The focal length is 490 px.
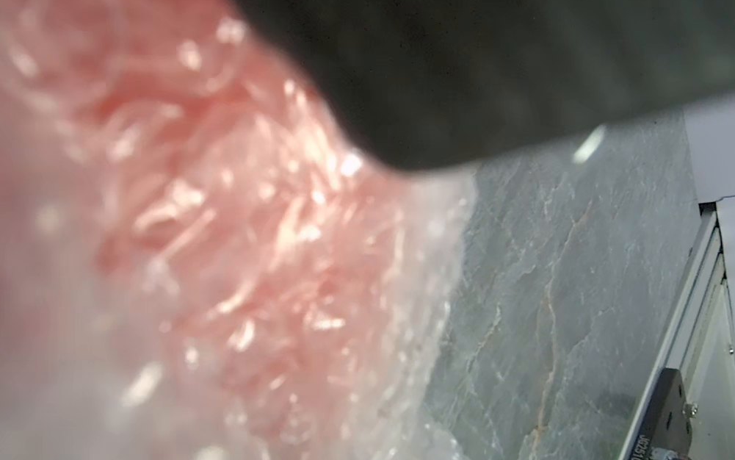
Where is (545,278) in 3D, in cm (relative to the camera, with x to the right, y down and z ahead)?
(8.6, 2.3, 26.2)

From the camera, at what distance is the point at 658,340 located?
39.6cm

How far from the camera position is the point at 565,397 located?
0.275 metres

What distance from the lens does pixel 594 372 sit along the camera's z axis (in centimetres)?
30.3

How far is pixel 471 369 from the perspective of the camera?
20.9cm

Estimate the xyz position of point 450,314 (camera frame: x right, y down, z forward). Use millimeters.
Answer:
(31, 31, 198)

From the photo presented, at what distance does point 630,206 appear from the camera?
1.183ft

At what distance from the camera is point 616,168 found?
34.2 cm

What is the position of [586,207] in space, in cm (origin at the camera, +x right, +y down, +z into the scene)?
(12.1, -1.1, 30.4)

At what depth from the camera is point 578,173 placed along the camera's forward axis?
0.297 metres

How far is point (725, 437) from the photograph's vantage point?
21.50 inches

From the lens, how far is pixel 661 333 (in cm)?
40.0
